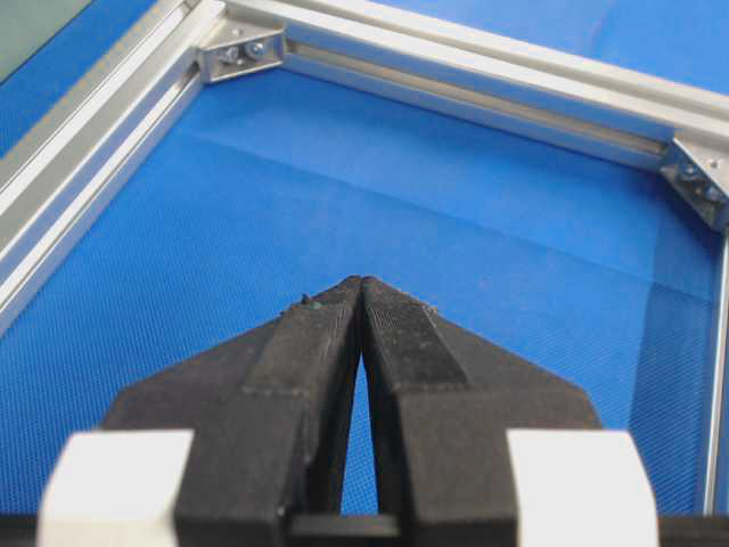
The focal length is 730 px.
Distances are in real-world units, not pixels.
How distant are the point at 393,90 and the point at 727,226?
14.4cm

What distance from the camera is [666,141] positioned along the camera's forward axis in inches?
11.35

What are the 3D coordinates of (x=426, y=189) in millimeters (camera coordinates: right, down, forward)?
(30, -31, 287)

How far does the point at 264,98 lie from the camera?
31.7 centimetres

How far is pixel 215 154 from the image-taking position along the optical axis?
0.294 metres

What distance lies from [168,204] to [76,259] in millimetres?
39

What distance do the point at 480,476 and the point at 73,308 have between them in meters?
0.207

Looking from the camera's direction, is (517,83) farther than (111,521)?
Yes

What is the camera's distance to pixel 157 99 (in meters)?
0.296

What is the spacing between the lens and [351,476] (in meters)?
0.214

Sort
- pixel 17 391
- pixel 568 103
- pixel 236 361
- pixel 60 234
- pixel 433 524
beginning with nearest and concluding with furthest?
pixel 433 524 → pixel 236 361 → pixel 17 391 → pixel 60 234 → pixel 568 103

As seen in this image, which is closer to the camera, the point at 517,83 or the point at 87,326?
the point at 87,326

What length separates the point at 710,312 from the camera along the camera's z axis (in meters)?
0.256

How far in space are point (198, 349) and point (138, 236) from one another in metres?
0.055

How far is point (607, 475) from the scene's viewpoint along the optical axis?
0.067m

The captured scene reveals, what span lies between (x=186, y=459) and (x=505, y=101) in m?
0.266

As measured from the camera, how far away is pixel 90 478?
66 mm

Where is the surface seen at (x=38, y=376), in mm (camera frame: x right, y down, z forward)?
(-99, 34, 227)

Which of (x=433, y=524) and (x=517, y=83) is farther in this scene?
(x=517, y=83)

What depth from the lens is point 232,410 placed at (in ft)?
0.246

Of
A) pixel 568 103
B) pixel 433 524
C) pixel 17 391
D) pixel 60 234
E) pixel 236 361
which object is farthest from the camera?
pixel 568 103

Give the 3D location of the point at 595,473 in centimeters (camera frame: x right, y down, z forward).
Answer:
(2.3, 1.9, 6.7)

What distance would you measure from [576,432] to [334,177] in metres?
0.226
